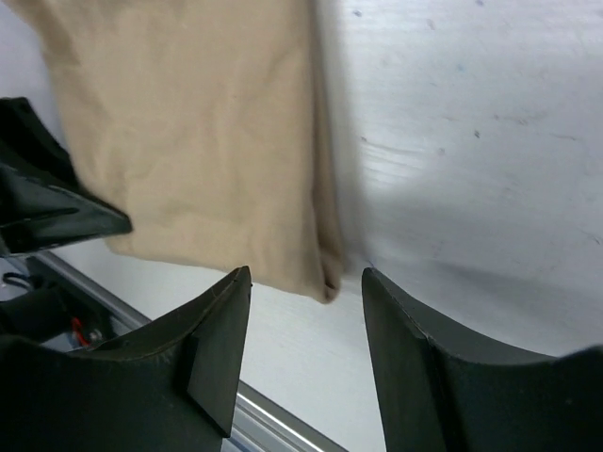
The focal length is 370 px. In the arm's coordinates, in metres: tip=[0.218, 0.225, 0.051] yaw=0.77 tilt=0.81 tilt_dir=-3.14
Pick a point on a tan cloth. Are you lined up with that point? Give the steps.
Tan cloth: at (189, 99)
Spot straight below the gripper: (360, 243)
Offset right in the image ≈ -0.112 m
Offset up in the image ≈ 0.067 m
Image right, in the arm's axes = (cos(yaw), sin(yaw)) = (cos(0.77), sin(0.77)) = (0.718, 0.696)
Image up, in the arm's axes = (-sin(yaw), cos(yaw)) = (-0.696, 0.718)
Move = offset right * image right + offset up * image up = -0.112 * (0.718, 0.696) + 0.067 * (-0.696, 0.718) = (-0.127, -0.030) m
Target = tip + move = (0.218, 0.225) + (-0.127, -0.030) = (0.091, 0.195) m
Distance to move = sqrt((-0.127)^2 + (-0.030)^2) = 0.130 m
Lined up (within 0.02 m)? 0.130 >= 0.02, so no
